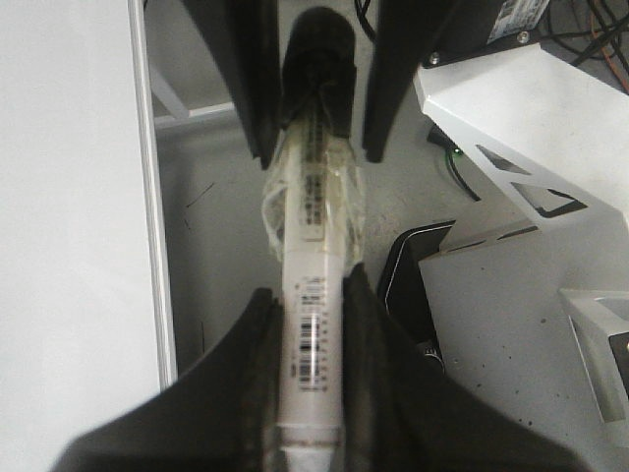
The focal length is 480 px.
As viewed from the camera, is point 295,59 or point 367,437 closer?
point 367,437

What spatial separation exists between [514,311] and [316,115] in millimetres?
545

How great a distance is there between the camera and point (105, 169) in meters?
0.426

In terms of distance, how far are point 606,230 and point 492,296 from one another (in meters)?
0.216

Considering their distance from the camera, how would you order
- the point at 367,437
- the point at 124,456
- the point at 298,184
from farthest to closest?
the point at 298,184 > the point at 367,437 > the point at 124,456

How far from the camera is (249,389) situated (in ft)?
0.230

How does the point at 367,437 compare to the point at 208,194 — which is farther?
the point at 208,194

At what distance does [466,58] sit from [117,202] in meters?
0.315

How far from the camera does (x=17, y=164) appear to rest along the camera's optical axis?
14.35 inches

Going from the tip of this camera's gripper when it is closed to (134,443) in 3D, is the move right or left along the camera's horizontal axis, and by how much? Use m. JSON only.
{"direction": "left", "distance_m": 0.020}

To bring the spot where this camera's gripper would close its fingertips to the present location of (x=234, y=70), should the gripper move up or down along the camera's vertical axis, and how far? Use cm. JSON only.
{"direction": "up", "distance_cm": 6.8}

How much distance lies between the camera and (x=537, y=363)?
0.566m

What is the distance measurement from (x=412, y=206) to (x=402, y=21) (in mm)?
966

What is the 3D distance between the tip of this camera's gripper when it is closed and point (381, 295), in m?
0.861

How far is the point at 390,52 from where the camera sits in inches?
4.48

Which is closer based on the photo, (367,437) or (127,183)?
(367,437)

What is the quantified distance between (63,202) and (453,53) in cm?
32.7

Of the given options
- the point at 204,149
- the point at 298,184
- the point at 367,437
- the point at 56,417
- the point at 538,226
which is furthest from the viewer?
the point at 204,149

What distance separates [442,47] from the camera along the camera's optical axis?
1.217 ft

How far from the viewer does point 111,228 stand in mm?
413

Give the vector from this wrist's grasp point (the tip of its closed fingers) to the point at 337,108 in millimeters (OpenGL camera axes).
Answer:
(6, 62, -13)

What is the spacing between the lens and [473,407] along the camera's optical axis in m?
0.067

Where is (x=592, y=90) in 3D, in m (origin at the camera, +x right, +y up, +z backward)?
(0.226, 0.102, -0.400)

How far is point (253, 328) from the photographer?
0.297ft

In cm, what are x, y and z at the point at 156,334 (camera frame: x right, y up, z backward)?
(-13.6, -10.2, -41.7)

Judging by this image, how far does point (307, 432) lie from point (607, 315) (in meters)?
0.350

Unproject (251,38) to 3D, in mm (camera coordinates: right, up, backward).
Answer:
(-15, 41, -114)
